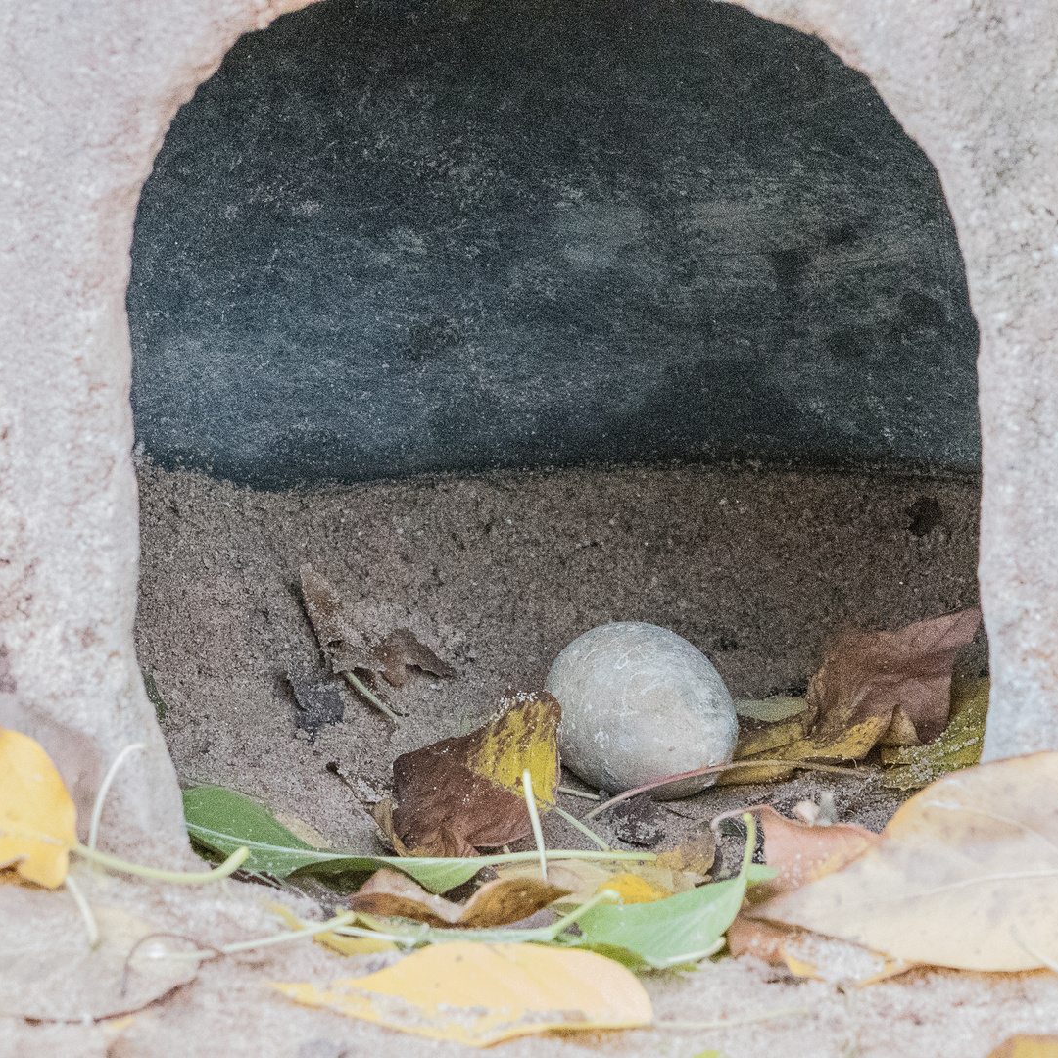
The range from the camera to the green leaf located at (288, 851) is 34.9 centimeters.
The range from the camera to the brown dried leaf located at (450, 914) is 29.4 centimeters.
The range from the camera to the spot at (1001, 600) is 28.6 centimeters.
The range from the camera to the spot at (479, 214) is 50.1 centimeters.
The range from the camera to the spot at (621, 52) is 46.0 centimeters.
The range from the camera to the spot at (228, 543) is 49.9 centimeters.
